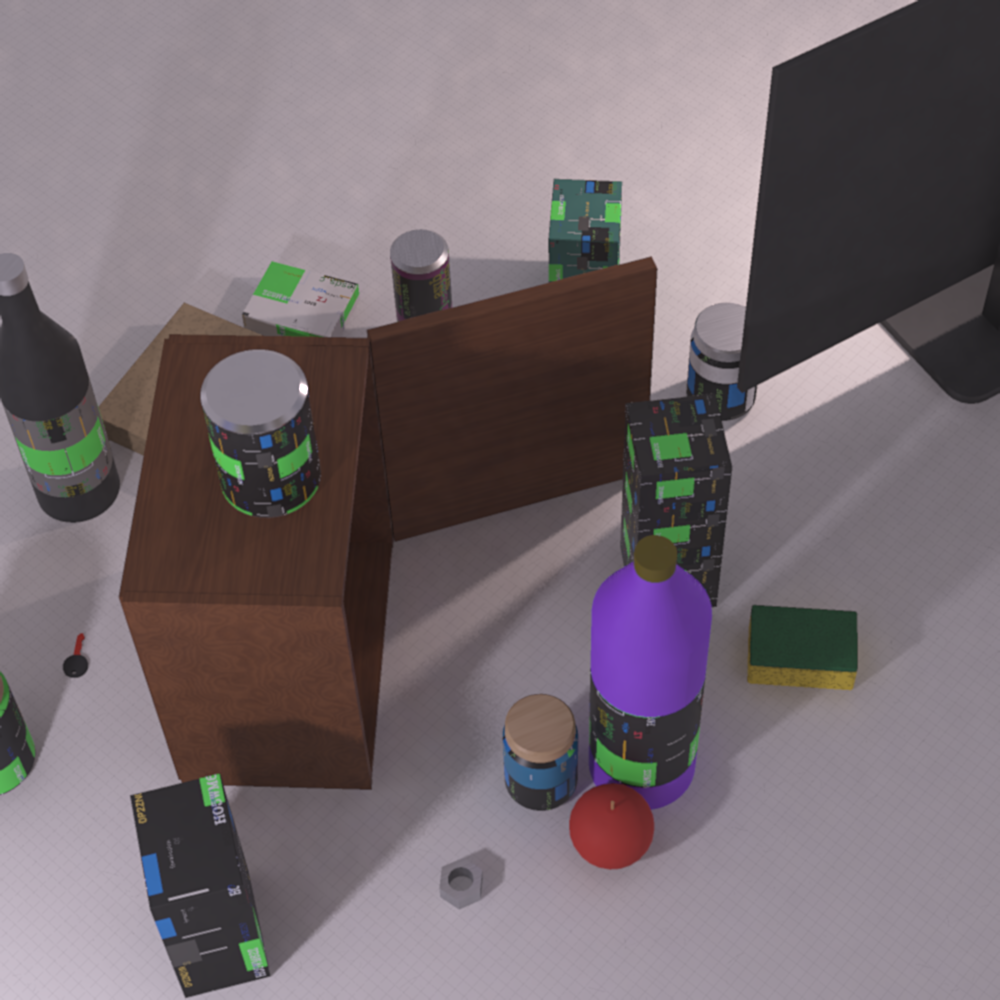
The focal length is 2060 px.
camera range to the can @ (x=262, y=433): 142cm
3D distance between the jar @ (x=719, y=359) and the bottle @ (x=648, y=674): 42cm
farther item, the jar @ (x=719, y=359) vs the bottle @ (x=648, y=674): the jar
